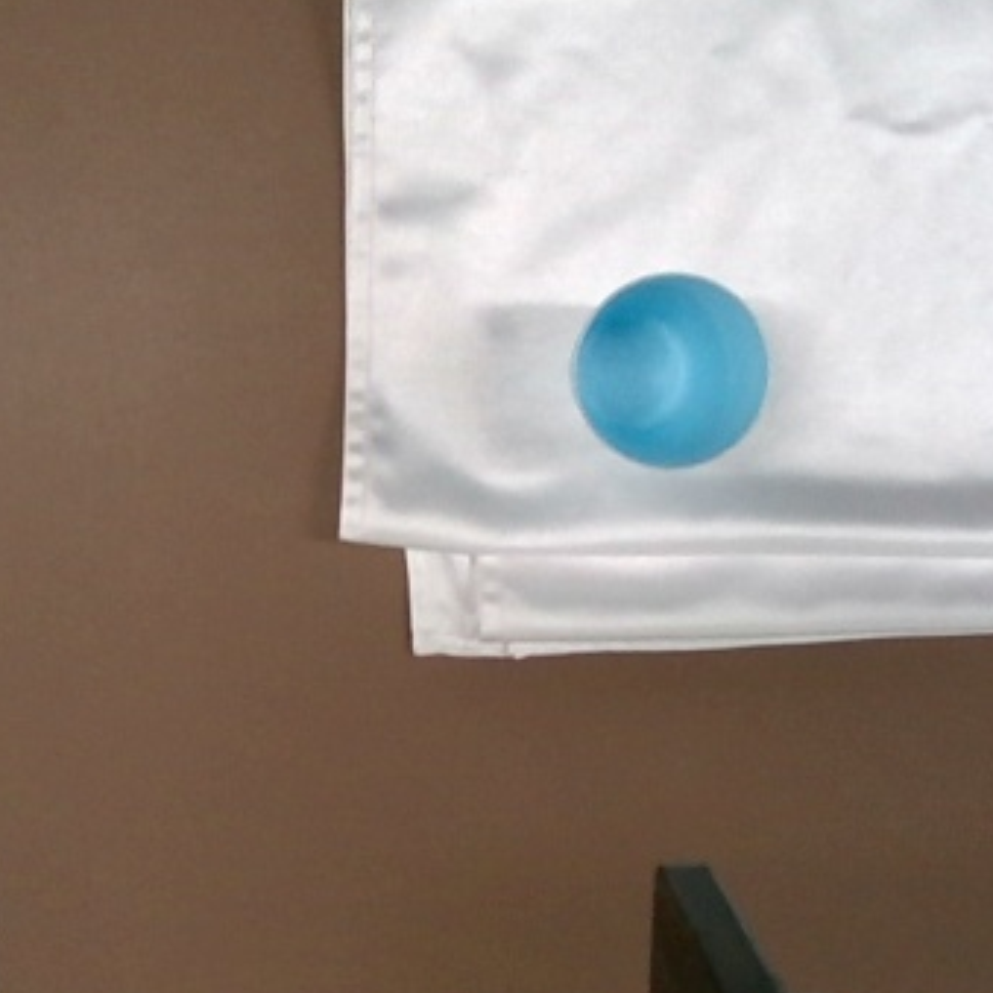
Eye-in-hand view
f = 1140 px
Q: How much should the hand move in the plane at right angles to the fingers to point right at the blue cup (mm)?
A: right 116 mm, up 88 mm
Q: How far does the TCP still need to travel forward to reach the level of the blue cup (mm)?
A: 274 mm
